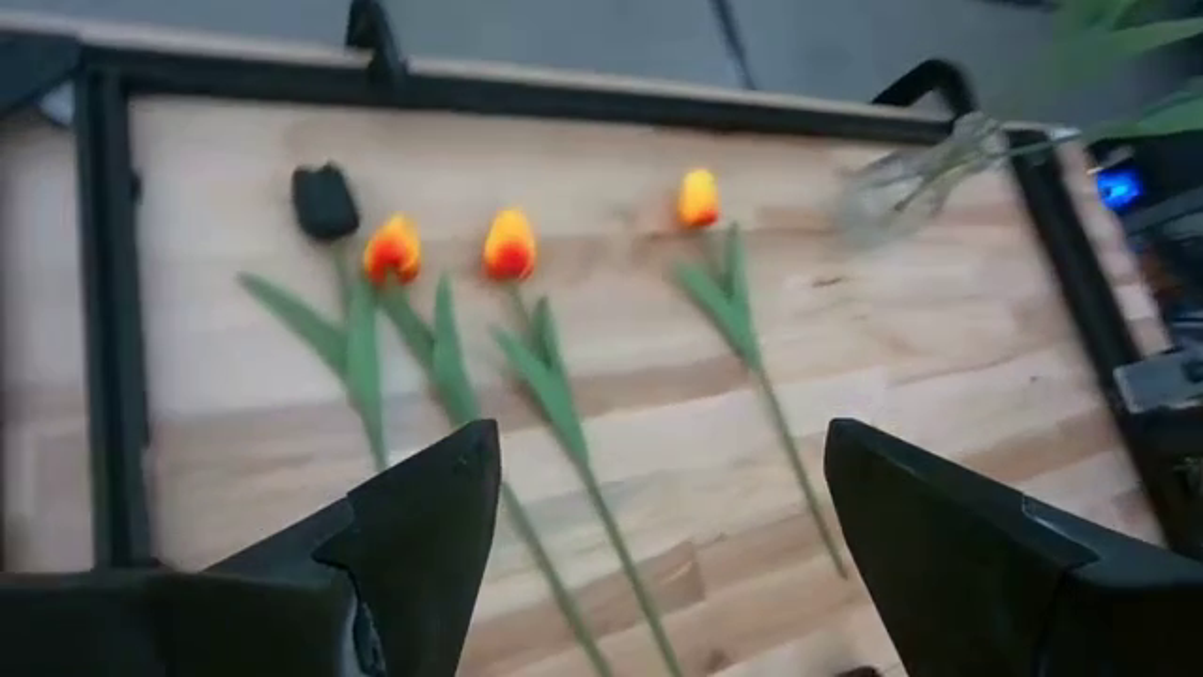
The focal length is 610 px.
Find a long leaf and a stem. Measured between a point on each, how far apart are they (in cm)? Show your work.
Long leaf: pixel (314, 330), depth: about 34.3 cm
Stem: pixel (758, 369), depth: about 47.1 cm
Offset across the image: about 28.3 cm
Depth offset = 47.1 - 34.3 = 12.8 cm
Straight-line distance = sqrt(offset across the image^2 + depth offset^2) = sqrt(28.3^2 + 12.8^2) = 31.1 cm
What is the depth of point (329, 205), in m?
0.340
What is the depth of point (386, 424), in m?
0.347
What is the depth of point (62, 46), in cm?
31.2
